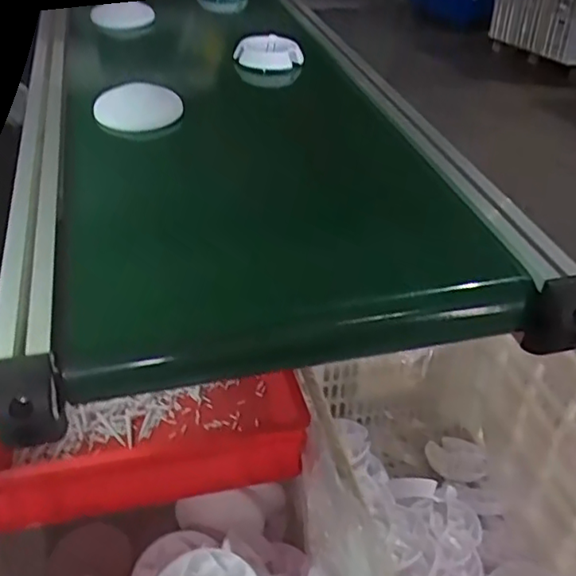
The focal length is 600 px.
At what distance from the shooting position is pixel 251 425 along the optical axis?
0.727 m

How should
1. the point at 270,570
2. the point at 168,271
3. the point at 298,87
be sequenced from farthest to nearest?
the point at 298,87 > the point at 168,271 > the point at 270,570

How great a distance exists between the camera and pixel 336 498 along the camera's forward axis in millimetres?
570

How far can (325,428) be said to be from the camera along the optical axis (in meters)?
0.659

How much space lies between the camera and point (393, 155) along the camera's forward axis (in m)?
0.787

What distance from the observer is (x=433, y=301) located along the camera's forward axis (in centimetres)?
52.0

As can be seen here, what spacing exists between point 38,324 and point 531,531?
2.586 ft

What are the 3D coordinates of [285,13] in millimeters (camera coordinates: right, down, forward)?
(-5, -512, 1118)

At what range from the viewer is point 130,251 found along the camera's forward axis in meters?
0.855

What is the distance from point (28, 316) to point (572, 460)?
0.674 m

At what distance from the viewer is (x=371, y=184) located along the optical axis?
0.888 metres

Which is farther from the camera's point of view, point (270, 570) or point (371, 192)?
point (371, 192)

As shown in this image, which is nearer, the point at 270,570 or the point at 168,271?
the point at 270,570

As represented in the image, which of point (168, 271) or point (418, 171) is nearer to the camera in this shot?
point (418, 171)

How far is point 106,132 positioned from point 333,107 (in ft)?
1.255

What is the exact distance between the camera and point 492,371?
946 millimetres

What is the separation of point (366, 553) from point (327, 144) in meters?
0.689

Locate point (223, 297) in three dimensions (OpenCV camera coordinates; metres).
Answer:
(-0.093, 0.013, 0.861)

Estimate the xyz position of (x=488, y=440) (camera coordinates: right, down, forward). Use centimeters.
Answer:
(32.4, 24.7, 96.8)

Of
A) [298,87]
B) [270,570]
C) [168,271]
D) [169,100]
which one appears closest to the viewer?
[270,570]

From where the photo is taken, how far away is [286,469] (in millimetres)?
645

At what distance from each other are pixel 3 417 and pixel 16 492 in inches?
8.71

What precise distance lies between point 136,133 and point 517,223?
0.459m
